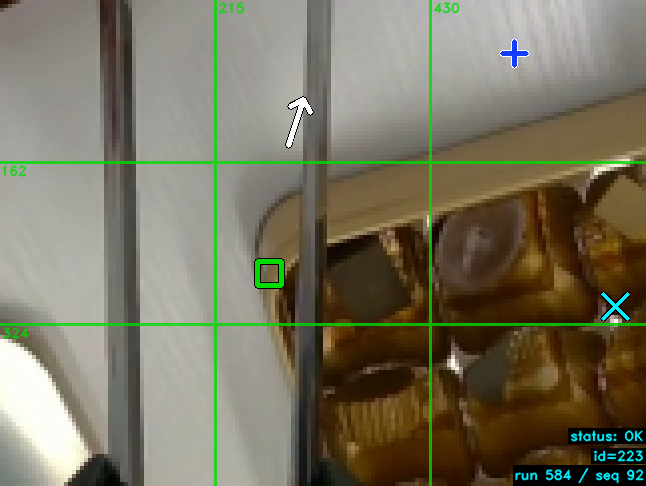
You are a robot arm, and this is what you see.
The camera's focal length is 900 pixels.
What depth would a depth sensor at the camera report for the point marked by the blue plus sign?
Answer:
29.2 centimetres
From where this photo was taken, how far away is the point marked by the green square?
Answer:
25.0 centimetres
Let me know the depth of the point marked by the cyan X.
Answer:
26.8 centimetres
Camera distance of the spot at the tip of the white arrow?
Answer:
28.8 centimetres
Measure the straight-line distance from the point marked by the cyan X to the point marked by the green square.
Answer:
10.1 centimetres
